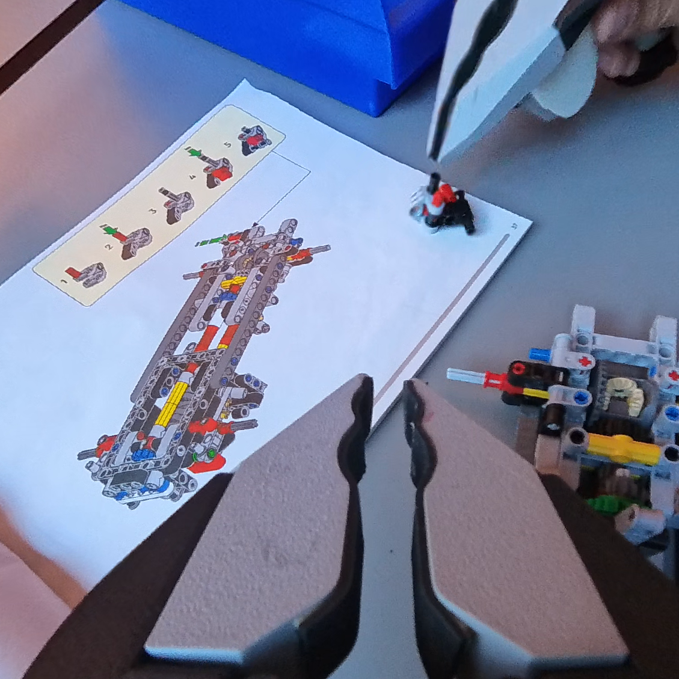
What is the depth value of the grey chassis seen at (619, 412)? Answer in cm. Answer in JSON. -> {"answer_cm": 17.8}
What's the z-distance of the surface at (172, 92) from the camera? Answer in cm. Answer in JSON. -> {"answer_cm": 34.6}
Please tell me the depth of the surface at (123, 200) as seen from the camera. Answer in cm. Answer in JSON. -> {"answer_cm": 29.3}
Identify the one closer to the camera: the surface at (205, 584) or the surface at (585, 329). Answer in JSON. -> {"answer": "surface at (205, 584)"}
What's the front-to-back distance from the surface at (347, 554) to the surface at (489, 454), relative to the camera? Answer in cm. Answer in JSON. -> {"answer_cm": 2.2}
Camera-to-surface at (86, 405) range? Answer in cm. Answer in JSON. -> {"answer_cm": 22.0}
